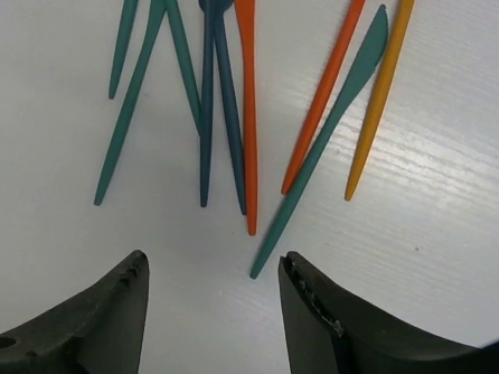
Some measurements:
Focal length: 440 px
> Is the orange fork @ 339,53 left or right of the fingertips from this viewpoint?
right
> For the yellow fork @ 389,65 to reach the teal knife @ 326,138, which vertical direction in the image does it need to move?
down
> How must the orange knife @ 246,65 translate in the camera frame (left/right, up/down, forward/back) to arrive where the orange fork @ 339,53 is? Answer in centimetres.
right 5.6 centimetres, up 0.4 centimetres, back 1.2 centimetres
